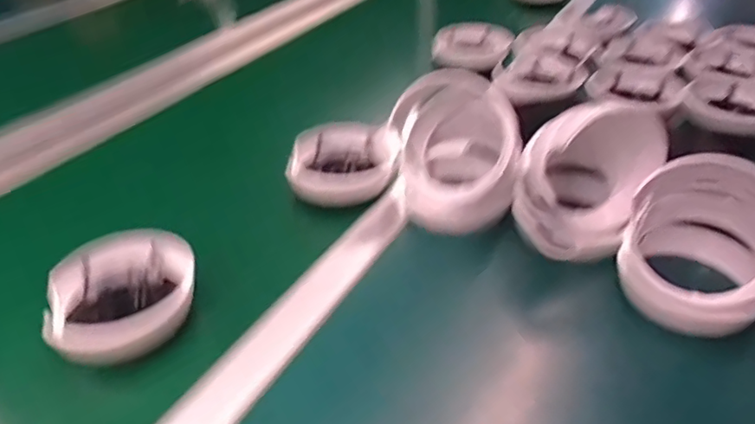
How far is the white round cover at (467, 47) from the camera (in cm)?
91.0
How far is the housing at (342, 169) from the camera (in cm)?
65.5
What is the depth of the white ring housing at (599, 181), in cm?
53.1
